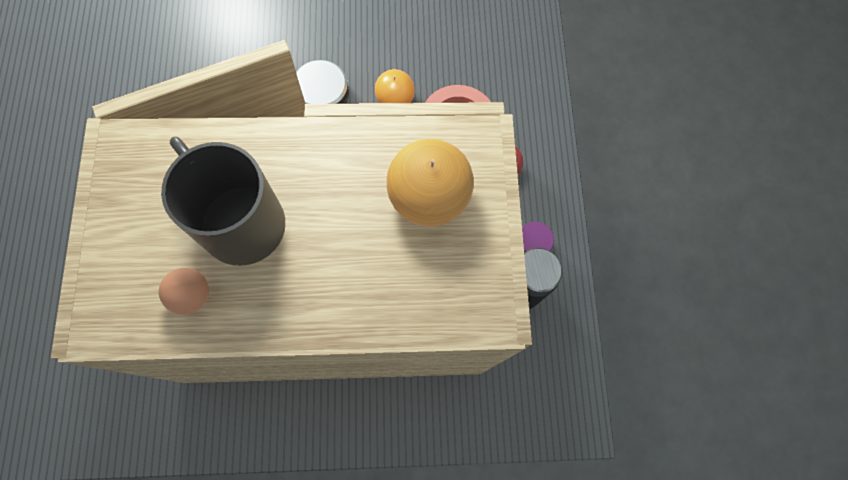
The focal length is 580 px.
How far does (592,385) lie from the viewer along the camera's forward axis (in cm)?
80.5

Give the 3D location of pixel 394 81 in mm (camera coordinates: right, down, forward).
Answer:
(-44, -237, 870)

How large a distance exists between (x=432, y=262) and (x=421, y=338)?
7.0cm

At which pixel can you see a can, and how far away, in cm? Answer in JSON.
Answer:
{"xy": [323, 83], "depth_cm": 88.9}

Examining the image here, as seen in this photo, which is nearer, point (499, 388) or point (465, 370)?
point (465, 370)

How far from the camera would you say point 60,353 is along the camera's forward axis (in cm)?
49.6

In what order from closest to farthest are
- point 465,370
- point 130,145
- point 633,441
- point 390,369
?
point 130,145
point 390,369
point 465,370
point 633,441

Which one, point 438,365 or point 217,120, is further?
point 438,365

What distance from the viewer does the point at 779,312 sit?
68.86 inches

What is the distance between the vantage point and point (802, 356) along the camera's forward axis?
171.2 centimetres

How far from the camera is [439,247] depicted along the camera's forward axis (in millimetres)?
537

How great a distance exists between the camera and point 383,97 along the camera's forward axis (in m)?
0.878

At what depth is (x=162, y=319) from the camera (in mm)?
508

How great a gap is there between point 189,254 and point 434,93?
0.502 m

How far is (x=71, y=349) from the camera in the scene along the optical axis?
1.634ft

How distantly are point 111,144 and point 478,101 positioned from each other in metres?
0.531

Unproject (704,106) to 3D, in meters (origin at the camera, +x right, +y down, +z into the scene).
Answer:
(0.939, -0.447, 1.949)

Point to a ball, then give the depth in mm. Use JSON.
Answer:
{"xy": [183, 291], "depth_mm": 478}

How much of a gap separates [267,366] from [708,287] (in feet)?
5.095
